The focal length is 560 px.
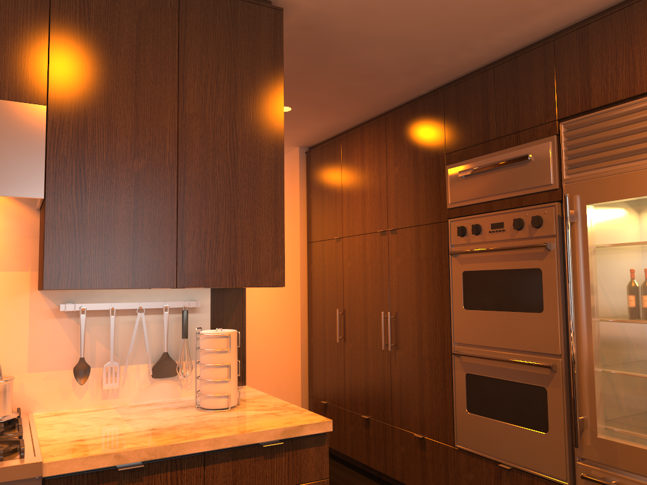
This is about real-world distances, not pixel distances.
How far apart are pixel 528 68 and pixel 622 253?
105 centimetres

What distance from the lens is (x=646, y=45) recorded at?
229 centimetres

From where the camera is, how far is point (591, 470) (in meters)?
2.43

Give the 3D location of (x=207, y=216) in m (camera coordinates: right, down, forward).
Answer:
(-0.44, -0.10, 2.14)

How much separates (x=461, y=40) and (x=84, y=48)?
1.77m

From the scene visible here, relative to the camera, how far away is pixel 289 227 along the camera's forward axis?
503 centimetres

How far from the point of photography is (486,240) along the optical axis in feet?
9.90

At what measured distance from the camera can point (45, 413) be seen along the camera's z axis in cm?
209

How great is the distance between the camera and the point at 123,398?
88.0 inches

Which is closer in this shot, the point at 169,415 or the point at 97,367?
the point at 169,415

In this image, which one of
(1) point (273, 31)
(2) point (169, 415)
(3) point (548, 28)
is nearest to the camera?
(2) point (169, 415)

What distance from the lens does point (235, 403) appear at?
7.00 ft

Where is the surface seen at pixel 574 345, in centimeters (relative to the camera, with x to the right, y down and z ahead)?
(111, 46, 247)

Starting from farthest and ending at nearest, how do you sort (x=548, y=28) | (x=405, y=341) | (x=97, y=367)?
1. (x=405, y=341)
2. (x=548, y=28)
3. (x=97, y=367)

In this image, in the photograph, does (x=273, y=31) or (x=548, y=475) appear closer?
(x=273, y=31)

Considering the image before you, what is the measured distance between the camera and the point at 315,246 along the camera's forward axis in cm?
472

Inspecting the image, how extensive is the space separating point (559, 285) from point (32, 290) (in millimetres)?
2253

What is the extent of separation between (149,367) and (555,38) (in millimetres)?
2376

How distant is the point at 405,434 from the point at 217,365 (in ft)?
6.33

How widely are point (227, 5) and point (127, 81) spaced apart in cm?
54

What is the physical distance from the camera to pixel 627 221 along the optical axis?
2.35 m

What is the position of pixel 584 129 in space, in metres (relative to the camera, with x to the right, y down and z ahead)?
(1.18, -0.51, 2.54)
